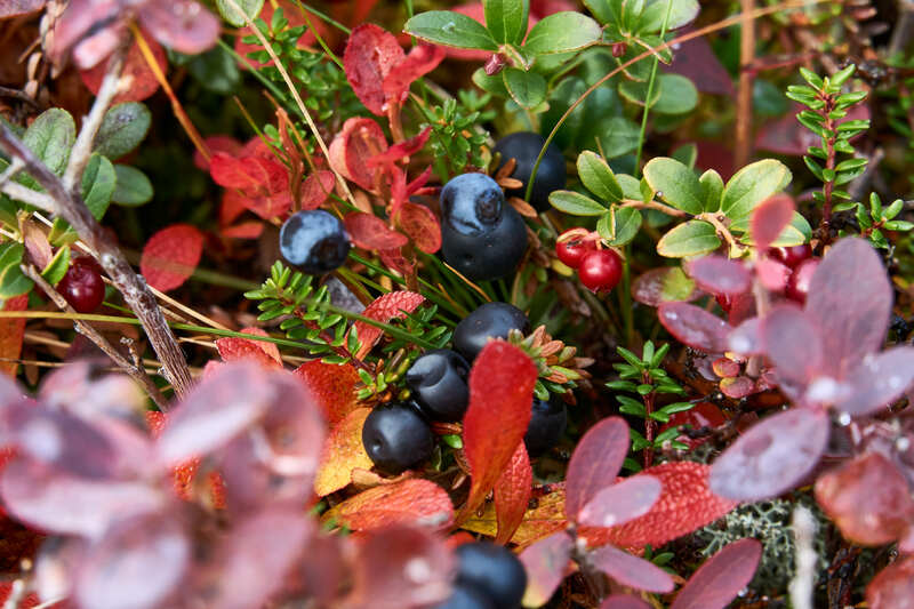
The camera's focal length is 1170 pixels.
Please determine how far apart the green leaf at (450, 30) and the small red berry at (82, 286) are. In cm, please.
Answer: Somewhere around 5.6 cm.
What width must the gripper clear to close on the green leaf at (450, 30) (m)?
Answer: Probably around 0.004 m.
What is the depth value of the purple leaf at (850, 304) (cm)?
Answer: About 11.6 cm.
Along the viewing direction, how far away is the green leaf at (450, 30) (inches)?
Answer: Looks like 5.9 in.
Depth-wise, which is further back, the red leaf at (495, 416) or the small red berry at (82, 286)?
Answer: I'd go with the small red berry.
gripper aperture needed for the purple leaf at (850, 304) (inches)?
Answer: My estimate is 0.3 in.
